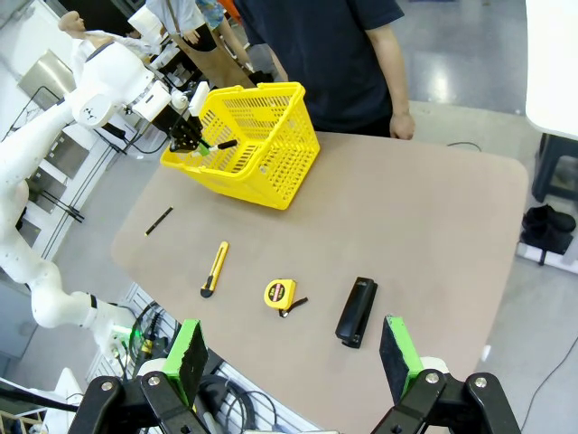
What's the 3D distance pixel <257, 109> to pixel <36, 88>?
Approx. 371 cm
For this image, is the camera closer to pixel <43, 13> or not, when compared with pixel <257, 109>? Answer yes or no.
No
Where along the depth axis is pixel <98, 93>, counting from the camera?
Approx. 52 cm
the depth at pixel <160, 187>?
Approx. 112 cm
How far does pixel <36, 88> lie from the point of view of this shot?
Approx. 277 cm
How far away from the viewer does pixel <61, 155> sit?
Approx. 343 cm
